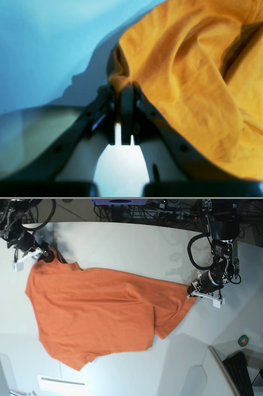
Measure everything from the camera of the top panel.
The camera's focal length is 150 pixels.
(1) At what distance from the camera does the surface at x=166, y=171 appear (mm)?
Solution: 65 millimeters
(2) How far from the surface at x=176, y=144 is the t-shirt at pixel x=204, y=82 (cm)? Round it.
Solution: 14 centimeters
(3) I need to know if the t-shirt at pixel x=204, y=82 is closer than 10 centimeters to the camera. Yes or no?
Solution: no
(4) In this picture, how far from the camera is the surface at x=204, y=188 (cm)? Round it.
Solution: 4 centimeters
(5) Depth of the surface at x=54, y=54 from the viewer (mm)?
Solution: 119 millimeters
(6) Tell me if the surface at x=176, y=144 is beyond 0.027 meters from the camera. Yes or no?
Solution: yes
